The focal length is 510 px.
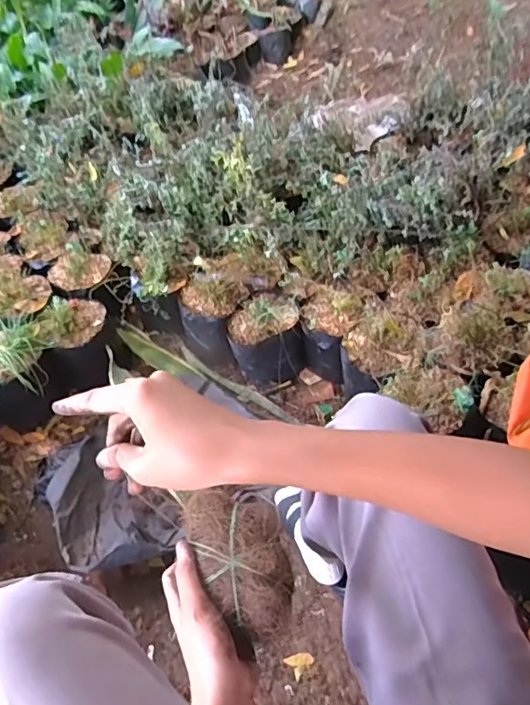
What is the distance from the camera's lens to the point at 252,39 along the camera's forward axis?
195.7 centimetres

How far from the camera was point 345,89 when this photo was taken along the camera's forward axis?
185.6cm

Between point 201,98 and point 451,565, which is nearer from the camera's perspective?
point 451,565

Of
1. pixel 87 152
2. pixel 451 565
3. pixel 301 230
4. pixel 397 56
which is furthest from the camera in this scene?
pixel 397 56

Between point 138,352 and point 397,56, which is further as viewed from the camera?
point 397,56

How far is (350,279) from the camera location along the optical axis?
3.556ft

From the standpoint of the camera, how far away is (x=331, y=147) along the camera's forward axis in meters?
1.242

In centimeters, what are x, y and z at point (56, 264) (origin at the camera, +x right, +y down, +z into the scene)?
(-48.1, -20.4, 117.3)

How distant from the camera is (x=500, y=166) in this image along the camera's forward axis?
1.074 m

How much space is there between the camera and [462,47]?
1.739 m

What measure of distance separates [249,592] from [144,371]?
2.726 ft

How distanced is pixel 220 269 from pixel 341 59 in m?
1.257

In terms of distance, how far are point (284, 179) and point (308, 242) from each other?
0.178 meters

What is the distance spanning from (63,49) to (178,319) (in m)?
1.013

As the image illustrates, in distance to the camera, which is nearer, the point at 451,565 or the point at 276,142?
the point at 451,565

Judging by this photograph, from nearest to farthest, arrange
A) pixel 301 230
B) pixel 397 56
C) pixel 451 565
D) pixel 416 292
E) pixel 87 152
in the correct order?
1. pixel 451 565
2. pixel 416 292
3. pixel 301 230
4. pixel 87 152
5. pixel 397 56

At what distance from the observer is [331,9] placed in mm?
2011

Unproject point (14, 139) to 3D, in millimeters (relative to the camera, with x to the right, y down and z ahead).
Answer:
(-691, -586, 1403)

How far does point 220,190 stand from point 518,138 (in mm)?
667

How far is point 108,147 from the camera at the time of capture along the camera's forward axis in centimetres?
134.3

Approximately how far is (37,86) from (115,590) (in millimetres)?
1435

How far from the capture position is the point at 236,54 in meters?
1.883

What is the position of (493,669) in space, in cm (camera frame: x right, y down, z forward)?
(18.3, 25.5, 40.8)
